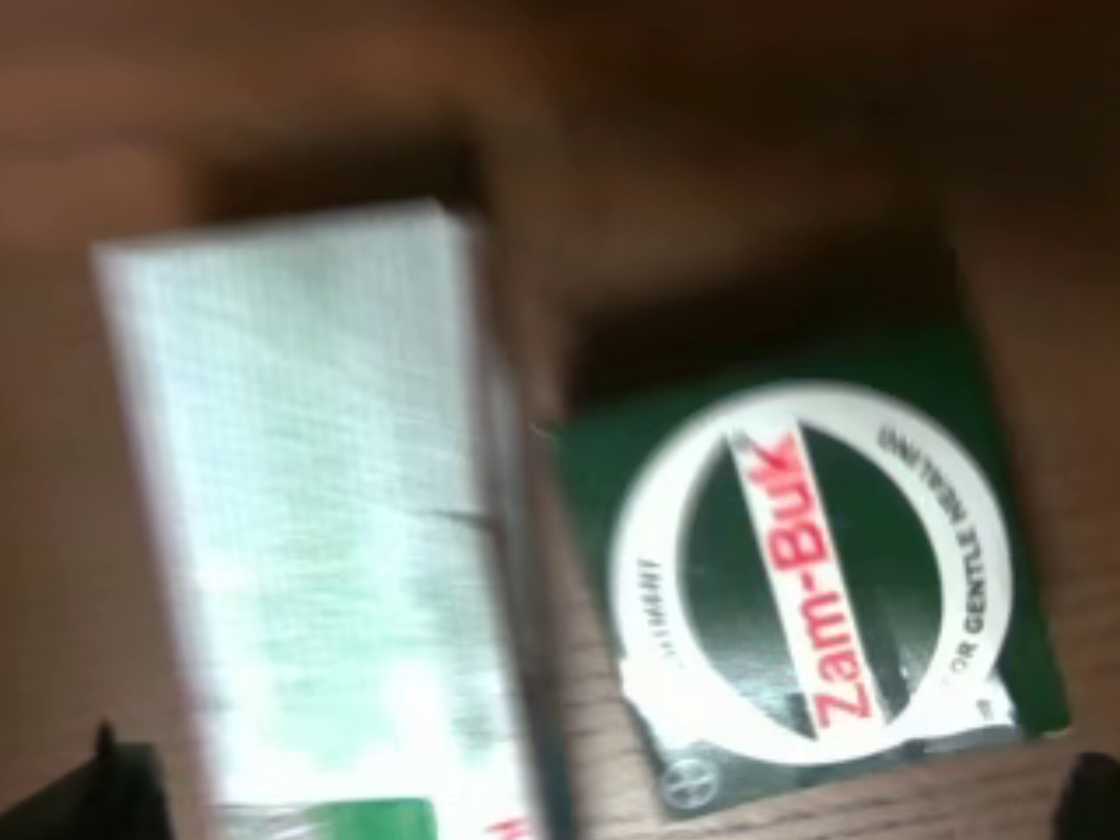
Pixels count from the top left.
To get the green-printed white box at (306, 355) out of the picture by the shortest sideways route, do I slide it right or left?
Left
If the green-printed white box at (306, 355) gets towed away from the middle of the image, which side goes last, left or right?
Right
